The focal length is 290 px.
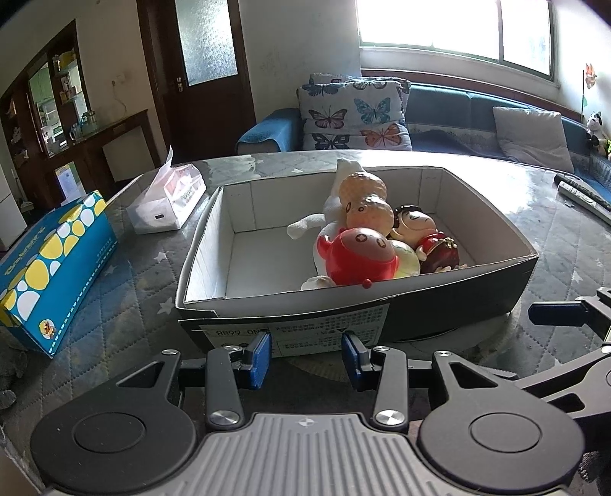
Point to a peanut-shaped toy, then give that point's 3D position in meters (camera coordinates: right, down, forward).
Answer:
(366,202), at (0.048, -0.053, 0.226)

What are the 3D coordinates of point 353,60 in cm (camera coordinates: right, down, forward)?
(29.8, -136.3, 148.9)

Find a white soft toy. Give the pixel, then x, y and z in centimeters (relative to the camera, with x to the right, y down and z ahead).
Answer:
[328, 217], at (1.9, -4.7, 26.3)

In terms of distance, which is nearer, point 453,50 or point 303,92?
point 303,92

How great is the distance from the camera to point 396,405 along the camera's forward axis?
0.067 m

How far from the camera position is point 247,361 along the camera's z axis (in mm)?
105

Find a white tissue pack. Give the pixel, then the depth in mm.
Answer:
(167,198), 346 mm

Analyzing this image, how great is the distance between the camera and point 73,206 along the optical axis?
0.288 meters

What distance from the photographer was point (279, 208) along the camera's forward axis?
33.0cm

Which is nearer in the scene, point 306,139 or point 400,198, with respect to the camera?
point 400,198

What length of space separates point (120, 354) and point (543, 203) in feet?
2.103

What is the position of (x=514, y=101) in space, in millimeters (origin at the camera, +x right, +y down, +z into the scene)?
(1491, -1203, 1375)

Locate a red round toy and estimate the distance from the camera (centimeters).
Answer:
(358,259), 17.1 centimeters

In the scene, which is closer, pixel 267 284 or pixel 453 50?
pixel 267 284

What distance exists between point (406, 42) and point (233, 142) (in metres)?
1.806

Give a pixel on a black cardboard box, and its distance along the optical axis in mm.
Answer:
(450, 309), 187 mm

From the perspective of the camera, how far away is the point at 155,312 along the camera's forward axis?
26.2 cm

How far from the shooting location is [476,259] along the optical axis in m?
0.272

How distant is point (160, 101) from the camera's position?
1.801 m

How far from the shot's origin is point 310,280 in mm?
179

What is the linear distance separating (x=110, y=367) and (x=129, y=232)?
10.38 inches

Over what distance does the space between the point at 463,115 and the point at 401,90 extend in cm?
50.5
